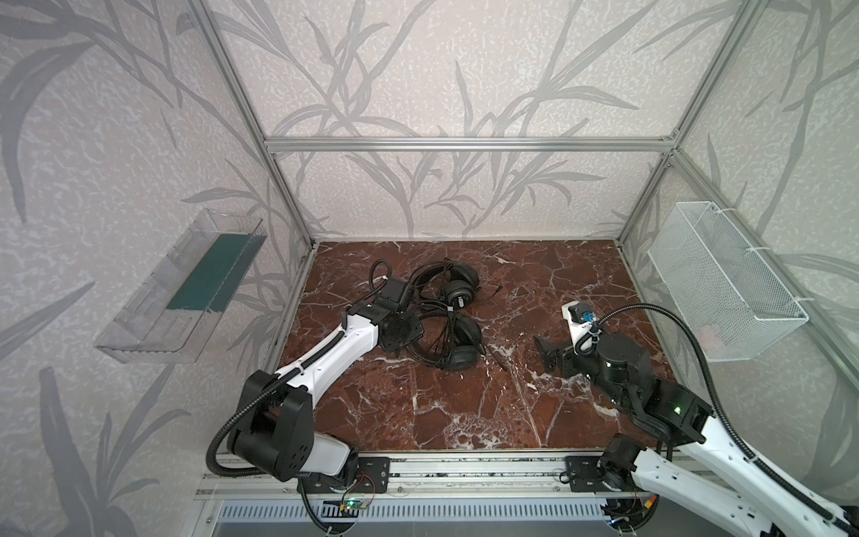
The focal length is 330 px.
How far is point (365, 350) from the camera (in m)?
0.58
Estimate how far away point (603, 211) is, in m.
1.19
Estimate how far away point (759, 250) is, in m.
0.70
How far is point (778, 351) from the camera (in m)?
0.69
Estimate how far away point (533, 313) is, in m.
1.04
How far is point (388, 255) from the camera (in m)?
1.20
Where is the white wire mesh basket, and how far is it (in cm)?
(736, 303), 64.1 cm
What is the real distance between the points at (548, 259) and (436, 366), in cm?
58.2
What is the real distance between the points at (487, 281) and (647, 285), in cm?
56.0
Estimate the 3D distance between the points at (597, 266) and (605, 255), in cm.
7.0
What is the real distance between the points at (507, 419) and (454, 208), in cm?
70.1
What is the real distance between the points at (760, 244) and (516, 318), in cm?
60.0
